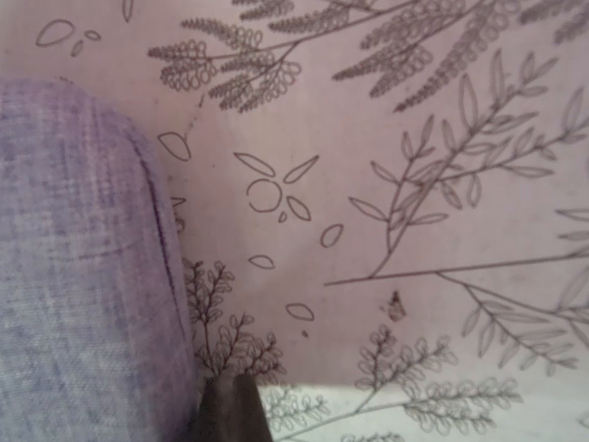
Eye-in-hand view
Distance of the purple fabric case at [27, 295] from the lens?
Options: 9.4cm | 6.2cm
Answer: 6.2cm
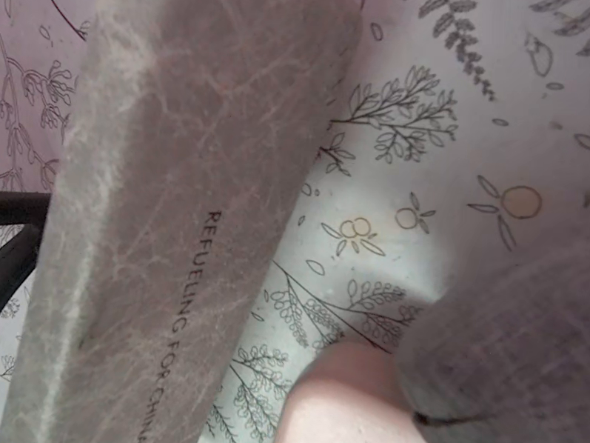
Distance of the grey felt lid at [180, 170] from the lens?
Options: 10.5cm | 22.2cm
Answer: 10.5cm
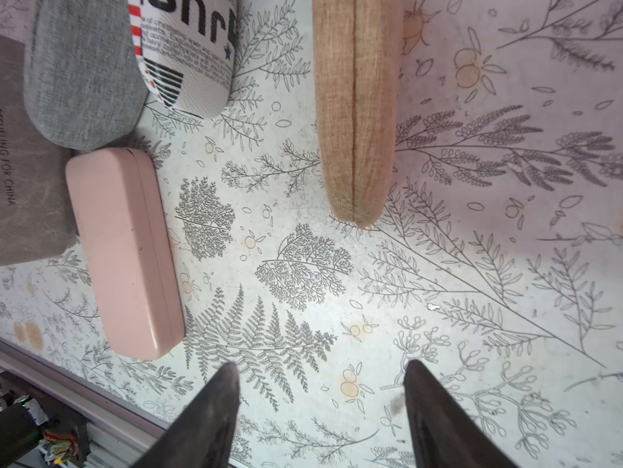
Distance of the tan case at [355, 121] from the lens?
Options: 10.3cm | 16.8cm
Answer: 10.3cm
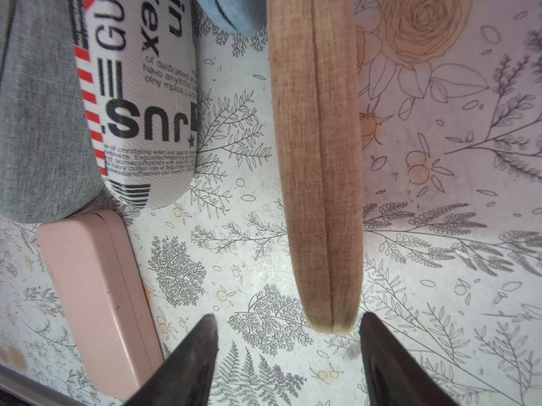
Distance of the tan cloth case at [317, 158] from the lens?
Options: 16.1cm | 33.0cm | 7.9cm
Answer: 7.9cm
